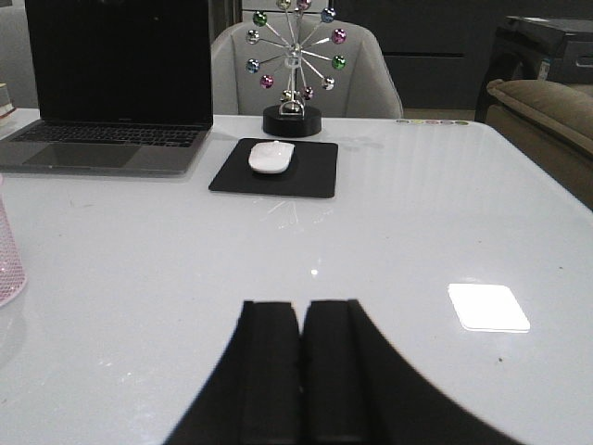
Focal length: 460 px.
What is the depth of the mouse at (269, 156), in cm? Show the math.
Actual span ≈ 6.0 cm
Opposite edges: (249, 155), (291, 159)
Apparent span = √((291 − 249)² + (159 − 155)²) = 42 px
Depth = focal length × actual span / apparent span = 460 × 6.0 / 42 = 65.7 cm
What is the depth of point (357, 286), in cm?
41.7
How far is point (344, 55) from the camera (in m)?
1.00
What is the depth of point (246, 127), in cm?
82.8
